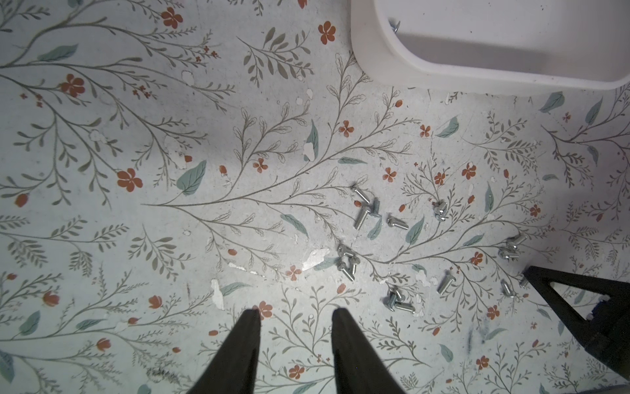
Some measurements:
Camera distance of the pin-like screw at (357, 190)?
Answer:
216 millimeters
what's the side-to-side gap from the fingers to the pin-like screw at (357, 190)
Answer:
55 millimeters right
